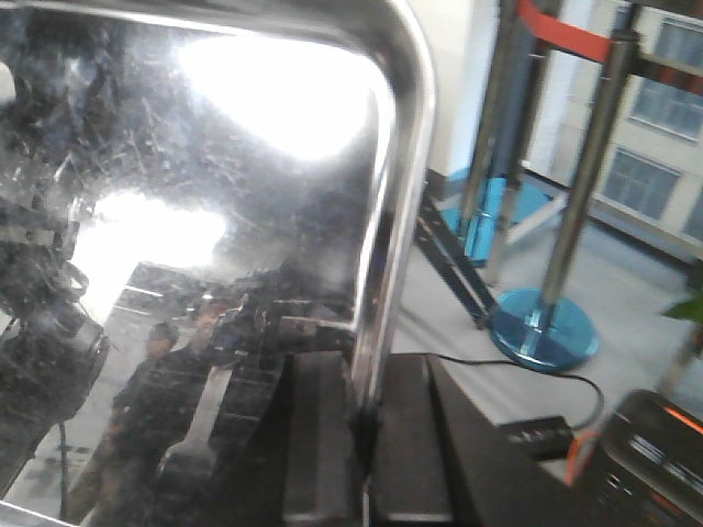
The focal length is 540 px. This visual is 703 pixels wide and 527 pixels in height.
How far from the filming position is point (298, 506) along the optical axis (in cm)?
7.4

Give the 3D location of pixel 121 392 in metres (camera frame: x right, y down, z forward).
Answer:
(-0.065, 0.042, 0.155)

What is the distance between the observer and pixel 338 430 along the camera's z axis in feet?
0.298

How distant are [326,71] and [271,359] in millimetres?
82

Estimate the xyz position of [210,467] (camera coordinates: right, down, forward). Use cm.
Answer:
(-3.9, 6.2, 15.3)

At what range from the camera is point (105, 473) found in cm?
15.5

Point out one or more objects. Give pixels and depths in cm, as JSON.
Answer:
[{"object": "silver tray", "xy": [220, 165], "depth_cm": 15.3}]

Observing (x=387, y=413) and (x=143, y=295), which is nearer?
(x=387, y=413)

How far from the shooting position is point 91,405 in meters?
0.159

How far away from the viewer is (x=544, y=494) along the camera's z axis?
7.1 centimetres

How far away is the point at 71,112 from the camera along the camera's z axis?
16.1 cm

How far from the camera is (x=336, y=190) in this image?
0.151 m

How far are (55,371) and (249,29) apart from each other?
4.58 inches

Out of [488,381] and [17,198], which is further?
[488,381]

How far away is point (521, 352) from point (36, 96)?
1283 mm

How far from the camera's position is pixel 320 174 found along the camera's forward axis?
15.1 cm

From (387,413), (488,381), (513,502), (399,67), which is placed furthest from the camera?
(488,381)
